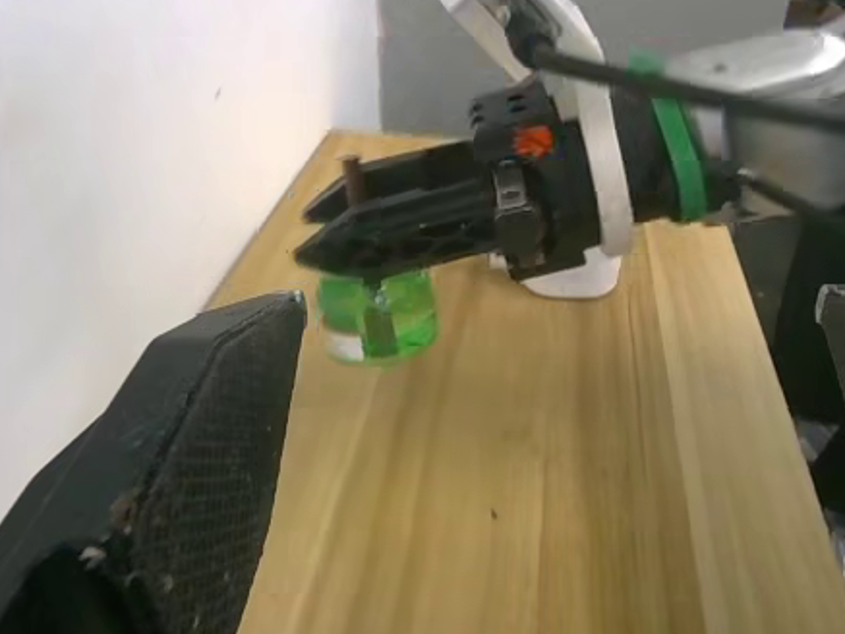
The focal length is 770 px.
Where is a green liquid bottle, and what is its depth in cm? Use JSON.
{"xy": [378, 321], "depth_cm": 31.8}
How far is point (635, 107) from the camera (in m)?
0.25
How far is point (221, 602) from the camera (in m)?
0.07
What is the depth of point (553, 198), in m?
0.25
